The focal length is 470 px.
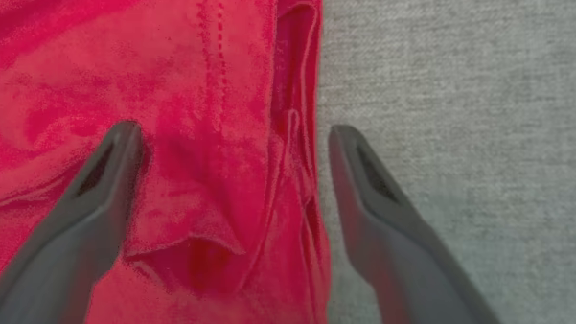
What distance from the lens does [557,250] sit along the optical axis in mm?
120

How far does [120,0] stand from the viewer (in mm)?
118

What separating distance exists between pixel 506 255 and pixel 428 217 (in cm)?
1.9

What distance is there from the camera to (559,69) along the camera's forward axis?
11.5cm

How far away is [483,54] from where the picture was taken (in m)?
0.117

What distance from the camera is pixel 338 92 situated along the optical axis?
4.86 inches

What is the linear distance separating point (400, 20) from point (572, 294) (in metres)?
0.074

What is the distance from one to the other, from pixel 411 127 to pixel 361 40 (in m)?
0.025

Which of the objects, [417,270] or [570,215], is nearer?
[417,270]

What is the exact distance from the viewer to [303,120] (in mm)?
117

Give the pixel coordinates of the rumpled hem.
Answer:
[294, 35]

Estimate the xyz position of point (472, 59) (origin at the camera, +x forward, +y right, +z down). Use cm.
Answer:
(11.8, 4.4, -2.5)

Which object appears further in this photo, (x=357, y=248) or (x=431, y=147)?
(x=431, y=147)

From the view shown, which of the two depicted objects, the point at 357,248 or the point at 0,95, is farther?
the point at 0,95

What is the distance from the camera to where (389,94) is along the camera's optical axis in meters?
0.121

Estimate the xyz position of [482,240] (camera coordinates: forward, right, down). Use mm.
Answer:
(122, 45, 18)

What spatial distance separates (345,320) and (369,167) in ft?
0.175

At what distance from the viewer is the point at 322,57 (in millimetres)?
123
